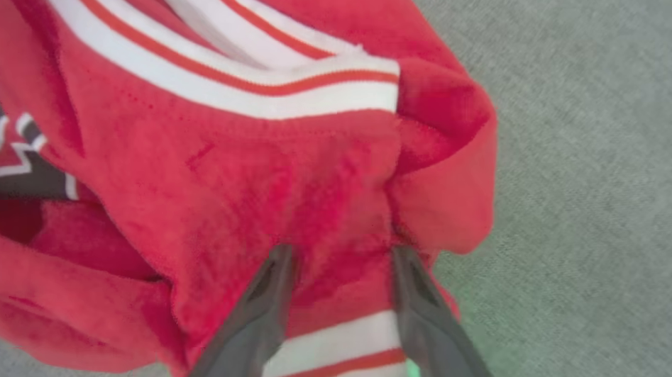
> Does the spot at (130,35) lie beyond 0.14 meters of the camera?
No
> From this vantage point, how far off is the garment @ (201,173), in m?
0.106 meters, roughly.
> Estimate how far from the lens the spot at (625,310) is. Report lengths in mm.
The camera is 132 millimeters from the spot at (625,310).
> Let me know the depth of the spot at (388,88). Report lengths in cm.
Roughly 10.9 centimeters from the viewpoint.
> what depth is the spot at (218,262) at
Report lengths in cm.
The depth is 10.6 centimeters.
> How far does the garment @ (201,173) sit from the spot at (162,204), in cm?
Roughly 1.5 centimeters in a straight line.
